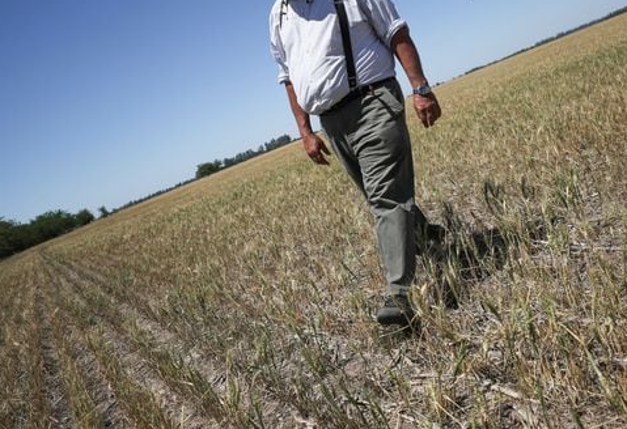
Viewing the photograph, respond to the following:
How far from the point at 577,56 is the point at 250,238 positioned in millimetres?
18850

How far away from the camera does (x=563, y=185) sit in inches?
144

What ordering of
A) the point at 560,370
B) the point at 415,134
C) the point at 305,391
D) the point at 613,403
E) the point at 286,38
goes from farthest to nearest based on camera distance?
the point at 415,134, the point at 286,38, the point at 305,391, the point at 560,370, the point at 613,403

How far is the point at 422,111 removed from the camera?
10.1 ft

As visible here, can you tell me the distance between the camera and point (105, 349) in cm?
471

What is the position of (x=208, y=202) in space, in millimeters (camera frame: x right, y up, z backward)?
(-4654, 606, -22031)

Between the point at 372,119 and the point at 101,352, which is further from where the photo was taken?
the point at 101,352

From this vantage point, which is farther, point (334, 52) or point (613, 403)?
point (334, 52)

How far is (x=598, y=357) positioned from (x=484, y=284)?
1.08m

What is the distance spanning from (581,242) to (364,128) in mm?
1605

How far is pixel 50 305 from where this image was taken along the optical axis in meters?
10.3

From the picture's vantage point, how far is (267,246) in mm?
6519

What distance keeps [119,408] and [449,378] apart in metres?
2.41

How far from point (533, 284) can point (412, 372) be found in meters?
0.81

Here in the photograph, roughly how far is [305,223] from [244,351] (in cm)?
380

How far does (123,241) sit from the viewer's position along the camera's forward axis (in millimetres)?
18189

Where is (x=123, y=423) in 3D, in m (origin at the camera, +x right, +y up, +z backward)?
(-1.16, -1.30, -3.10)

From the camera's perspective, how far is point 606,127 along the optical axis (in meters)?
4.82

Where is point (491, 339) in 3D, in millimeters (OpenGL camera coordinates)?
(861, -598, -2140)

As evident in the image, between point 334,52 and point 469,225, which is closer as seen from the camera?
point 334,52

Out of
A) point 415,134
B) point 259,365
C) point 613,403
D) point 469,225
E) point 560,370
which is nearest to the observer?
point 613,403

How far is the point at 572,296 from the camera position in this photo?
6.97 ft

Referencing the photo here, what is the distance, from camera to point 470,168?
6223mm
